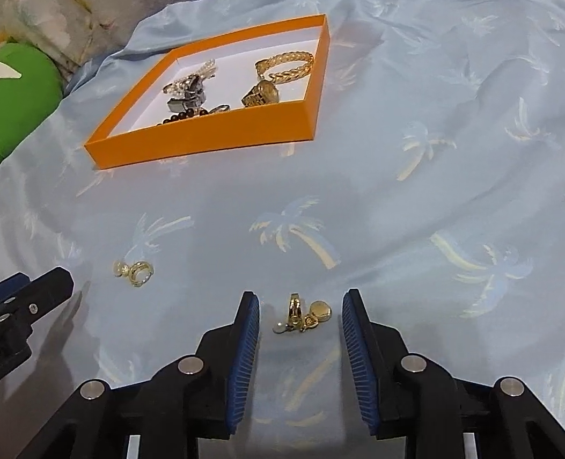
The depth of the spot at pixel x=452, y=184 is 164 mm.
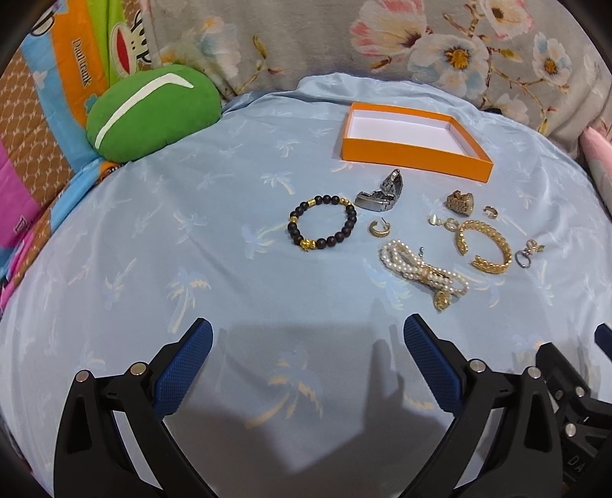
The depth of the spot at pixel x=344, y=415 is 100 mm.
